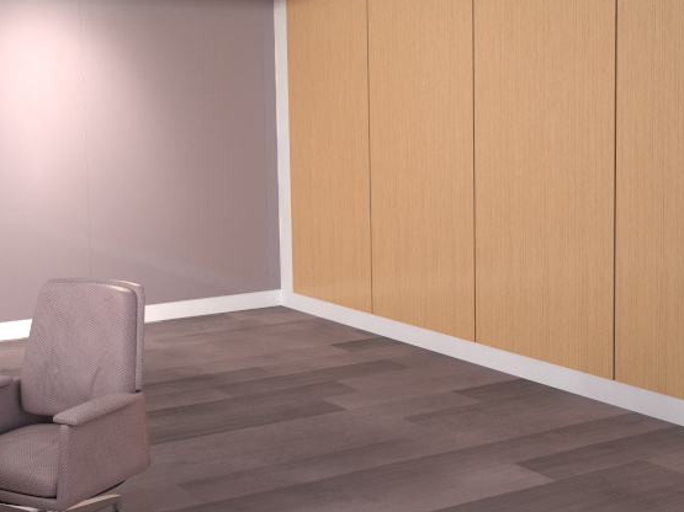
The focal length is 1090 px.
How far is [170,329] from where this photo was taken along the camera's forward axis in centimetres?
773

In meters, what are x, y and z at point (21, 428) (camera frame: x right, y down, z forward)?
(-1.15, 0.62, 3.86)

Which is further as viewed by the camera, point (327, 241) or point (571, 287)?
point (327, 241)

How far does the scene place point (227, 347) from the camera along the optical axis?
7.12 m

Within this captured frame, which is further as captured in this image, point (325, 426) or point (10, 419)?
point (325, 426)

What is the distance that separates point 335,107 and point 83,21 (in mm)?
1871

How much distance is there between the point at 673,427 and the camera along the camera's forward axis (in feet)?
17.5

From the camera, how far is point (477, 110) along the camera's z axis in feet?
20.9

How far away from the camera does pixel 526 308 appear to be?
20.3 ft

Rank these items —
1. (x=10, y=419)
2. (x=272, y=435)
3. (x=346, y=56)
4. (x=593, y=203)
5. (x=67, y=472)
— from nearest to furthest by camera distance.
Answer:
(x=67, y=472) < (x=10, y=419) < (x=272, y=435) < (x=593, y=203) < (x=346, y=56)

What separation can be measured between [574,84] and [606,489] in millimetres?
2189

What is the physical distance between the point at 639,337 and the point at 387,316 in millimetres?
2163

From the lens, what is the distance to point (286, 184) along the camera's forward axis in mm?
8362

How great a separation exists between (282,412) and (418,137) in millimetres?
2149

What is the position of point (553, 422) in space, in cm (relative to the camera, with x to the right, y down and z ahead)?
(102, 81, 542)

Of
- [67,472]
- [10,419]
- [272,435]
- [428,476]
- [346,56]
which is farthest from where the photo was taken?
[346,56]

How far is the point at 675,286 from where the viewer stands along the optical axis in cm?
530

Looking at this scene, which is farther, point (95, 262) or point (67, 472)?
point (95, 262)

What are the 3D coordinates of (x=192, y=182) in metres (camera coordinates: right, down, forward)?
(-1.11, -0.55, 8.08)

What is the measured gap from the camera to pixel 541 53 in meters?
5.90

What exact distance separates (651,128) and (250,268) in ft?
12.6

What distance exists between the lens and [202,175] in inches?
319

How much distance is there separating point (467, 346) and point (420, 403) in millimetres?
984
